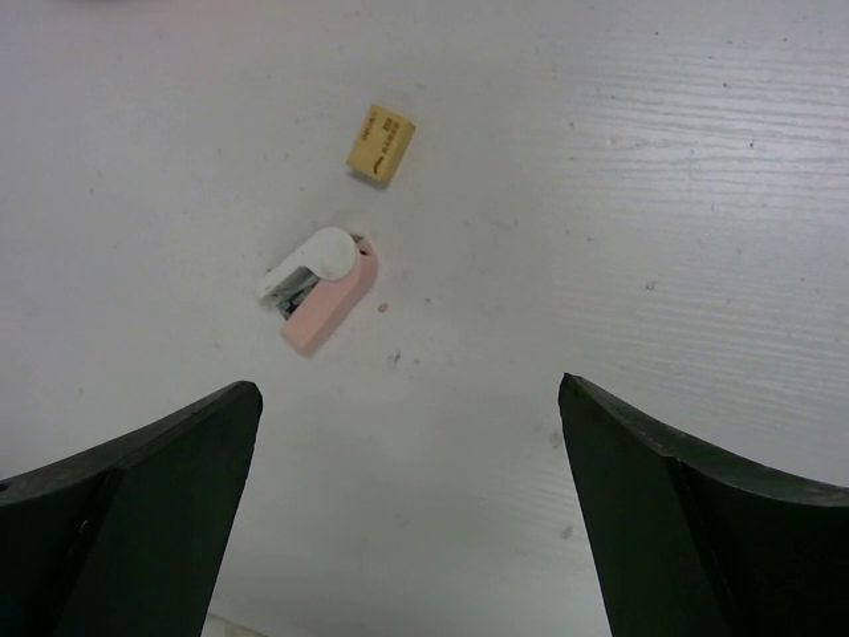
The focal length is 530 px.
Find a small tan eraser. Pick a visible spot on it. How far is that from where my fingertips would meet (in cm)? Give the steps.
Where the fingertips would meet: at (408, 390), depth ≈ 14.9 cm
Small tan eraser: at (385, 136), depth ≈ 25.3 cm
Forward = object depth − fingertip depth = 25.3 − 14.9 = 10.4 cm
Right of the fingertips ≈ -1.5 cm
Down from the fingertips ≈ -10.9 cm
Straight-line distance = √(forward² + right² + down²) = √(10.4² + (-1.5)² + (-10.9)²) = 15.1 cm
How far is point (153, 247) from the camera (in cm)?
31.2
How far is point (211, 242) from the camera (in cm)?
30.0
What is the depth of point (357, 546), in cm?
28.6
